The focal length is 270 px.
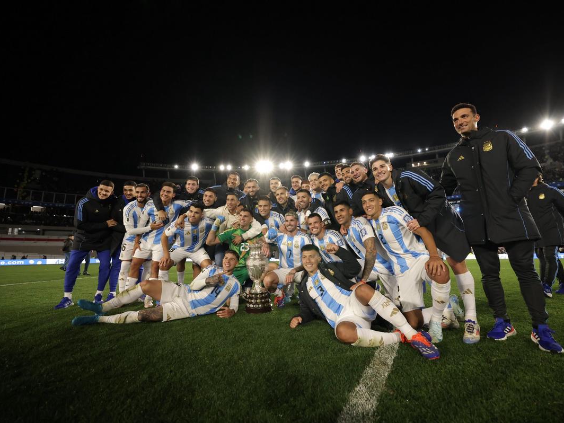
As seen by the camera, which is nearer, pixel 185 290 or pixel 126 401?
pixel 126 401

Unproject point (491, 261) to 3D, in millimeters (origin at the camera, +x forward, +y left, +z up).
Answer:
(2877, -2276, -546)

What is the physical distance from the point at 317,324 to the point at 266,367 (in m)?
1.46

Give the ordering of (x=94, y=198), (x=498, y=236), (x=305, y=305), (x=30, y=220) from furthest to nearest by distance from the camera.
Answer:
(x=30, y=220), (x=94, y=198), (x=305, y=305), (x=498, y=236)

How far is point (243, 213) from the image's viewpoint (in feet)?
17.1

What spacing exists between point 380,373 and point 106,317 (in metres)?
3.45

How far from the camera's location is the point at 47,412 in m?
1.65

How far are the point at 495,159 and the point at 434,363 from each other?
2.16 metres

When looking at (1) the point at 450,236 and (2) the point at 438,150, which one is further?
(2) the point at 438,150

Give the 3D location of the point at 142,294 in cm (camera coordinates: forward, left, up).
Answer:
(408, 206, -123)

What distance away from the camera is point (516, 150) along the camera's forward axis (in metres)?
2.73

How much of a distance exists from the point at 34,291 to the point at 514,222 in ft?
31.1

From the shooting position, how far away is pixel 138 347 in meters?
2.74

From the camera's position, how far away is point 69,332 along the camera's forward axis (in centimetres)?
330

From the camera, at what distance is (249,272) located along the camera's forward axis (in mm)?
4452

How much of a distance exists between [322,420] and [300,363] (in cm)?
76

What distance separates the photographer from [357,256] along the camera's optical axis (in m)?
4.18

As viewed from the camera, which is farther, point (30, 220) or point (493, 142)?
point (30, 220)

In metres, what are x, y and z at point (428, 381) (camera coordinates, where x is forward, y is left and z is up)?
(1.87, -1.03, -1.19)

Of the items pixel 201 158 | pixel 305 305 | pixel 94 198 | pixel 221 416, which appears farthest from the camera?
pixel 201 158

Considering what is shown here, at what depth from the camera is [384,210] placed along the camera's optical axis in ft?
11.6

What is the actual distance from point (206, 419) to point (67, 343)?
2.28m

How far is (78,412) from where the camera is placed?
164cm
